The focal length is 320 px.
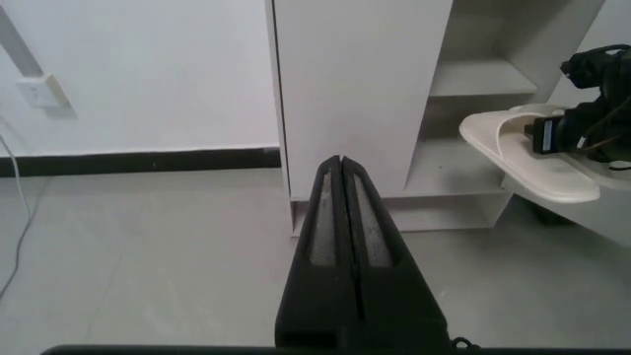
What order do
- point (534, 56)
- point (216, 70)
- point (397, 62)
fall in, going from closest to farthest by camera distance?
point (397, 62), point (534, 56), point (216, 70)

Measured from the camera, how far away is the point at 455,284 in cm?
59.6

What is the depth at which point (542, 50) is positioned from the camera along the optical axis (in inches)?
18.80

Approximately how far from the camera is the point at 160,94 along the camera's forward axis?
651 millimetres

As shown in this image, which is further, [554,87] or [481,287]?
[481,287]

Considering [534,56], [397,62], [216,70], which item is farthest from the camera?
[216,70]

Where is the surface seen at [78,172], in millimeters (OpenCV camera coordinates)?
(-552, -22, 754)

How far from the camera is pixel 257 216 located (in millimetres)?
687

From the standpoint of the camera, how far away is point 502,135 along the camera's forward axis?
365mm

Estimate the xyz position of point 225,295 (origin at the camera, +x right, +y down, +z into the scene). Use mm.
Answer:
(-156, 203, 572)

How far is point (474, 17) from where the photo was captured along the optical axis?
57.5cm

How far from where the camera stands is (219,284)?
587 mm

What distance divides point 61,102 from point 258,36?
0.421m

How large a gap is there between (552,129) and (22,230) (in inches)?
36.82

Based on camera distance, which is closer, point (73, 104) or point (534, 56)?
point (534, 56)

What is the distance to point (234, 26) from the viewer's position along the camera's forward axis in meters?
0.573

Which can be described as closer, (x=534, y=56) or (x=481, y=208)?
(x=534, y=56)

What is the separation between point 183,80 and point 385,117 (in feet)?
1.359

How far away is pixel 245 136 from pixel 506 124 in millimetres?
521

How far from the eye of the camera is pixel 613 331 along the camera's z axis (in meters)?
0.541

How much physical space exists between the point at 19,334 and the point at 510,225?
0.937m

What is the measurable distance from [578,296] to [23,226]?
1114 mm

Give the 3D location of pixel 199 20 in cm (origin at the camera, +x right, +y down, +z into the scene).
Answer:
(-19.9, -28.4, 56.5)
